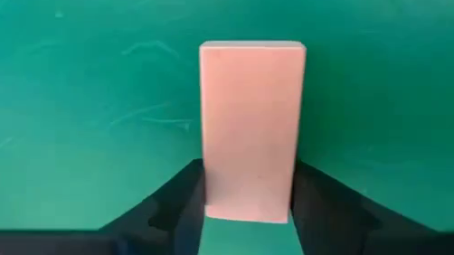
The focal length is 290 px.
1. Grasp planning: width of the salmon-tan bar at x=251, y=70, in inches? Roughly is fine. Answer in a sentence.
The salmon-tan bar at x=251, y=70 has a width of 1 inch.
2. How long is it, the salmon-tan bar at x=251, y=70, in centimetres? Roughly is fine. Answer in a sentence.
The maximum extent of the salmon-tan bar at x=251, y=70 is roughly 6 centimetres.
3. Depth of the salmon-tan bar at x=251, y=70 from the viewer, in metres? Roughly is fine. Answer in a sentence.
The estimated depth of the salmon-tan bar at x=251, y=70 from the camera is 0.08 metres.
